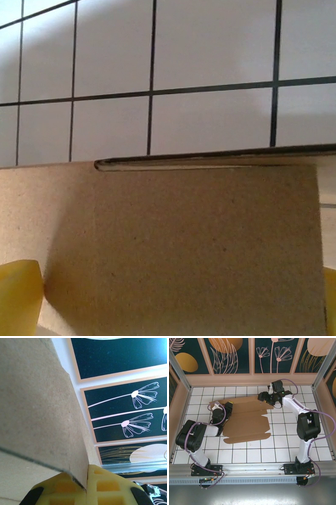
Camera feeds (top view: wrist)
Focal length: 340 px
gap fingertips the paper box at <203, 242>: 3.5 cm
